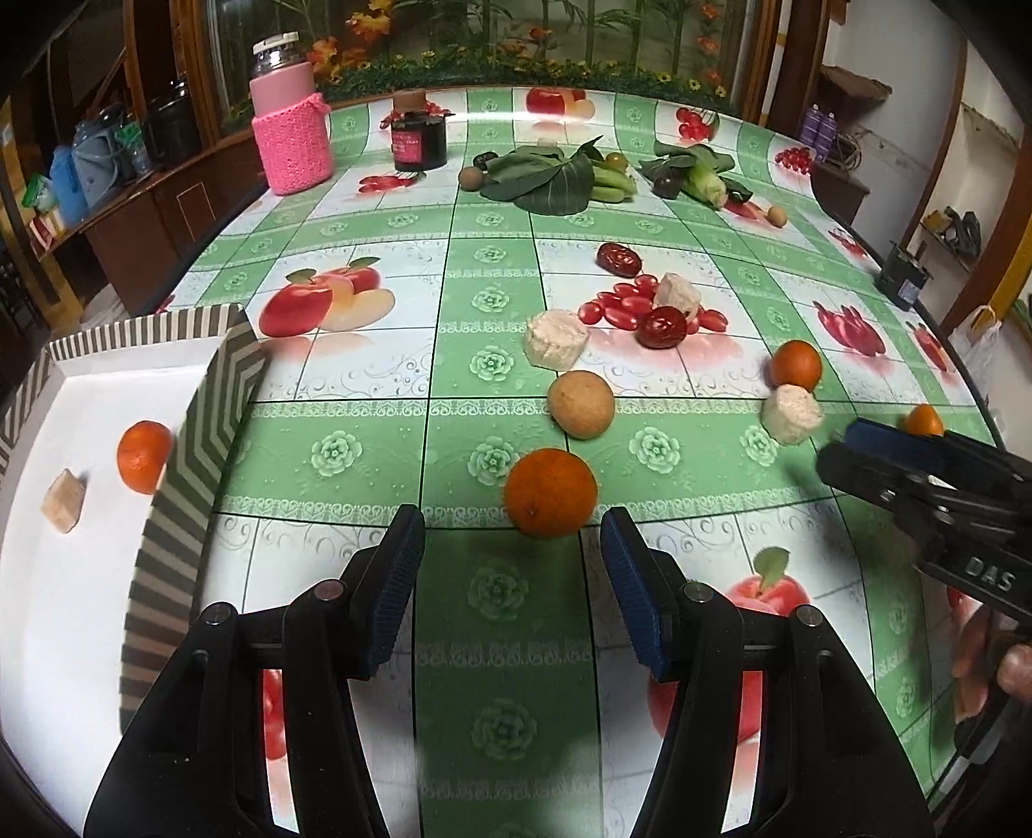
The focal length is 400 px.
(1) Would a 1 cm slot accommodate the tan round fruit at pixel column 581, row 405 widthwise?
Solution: No
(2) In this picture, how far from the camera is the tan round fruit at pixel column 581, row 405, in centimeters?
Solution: 14.9 cm
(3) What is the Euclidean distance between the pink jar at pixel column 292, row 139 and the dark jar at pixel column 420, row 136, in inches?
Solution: 5.2 in
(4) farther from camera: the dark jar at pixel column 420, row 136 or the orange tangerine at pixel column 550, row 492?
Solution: The dark jar
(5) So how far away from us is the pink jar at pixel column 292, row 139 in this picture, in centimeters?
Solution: 27.6 cm
